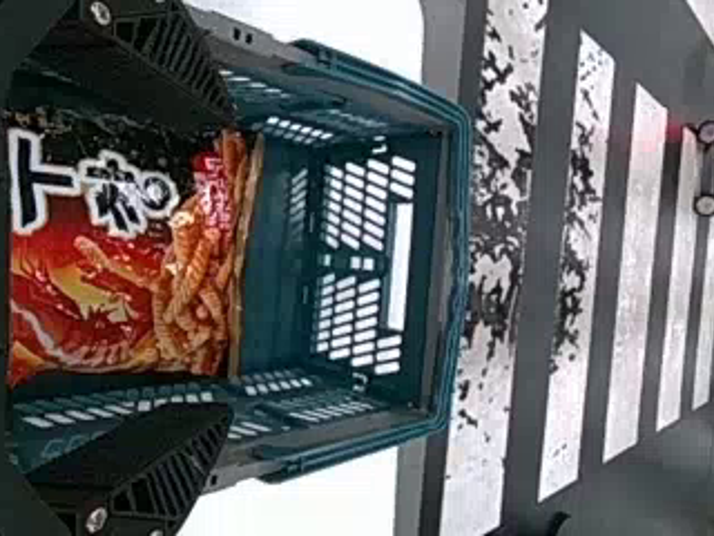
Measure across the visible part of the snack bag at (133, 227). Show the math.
Real size ≈ 14.4 cm
Opposite edges: (132, 122), (136, 372)
Apparent size = √((136 - 132)² + (372 - 122)²) = 250 px
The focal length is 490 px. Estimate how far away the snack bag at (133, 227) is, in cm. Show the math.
Distance = focal length × real size / apparent size = 490 × 14.4 / 250 = 28.2 cm
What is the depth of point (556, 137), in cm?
219.3
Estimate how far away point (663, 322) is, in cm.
345.4
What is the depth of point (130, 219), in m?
0.262
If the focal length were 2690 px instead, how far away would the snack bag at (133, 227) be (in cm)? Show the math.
Distance = focal length × real size / apparent size = 2690 × 14.4 / 250 = 154.9 cm
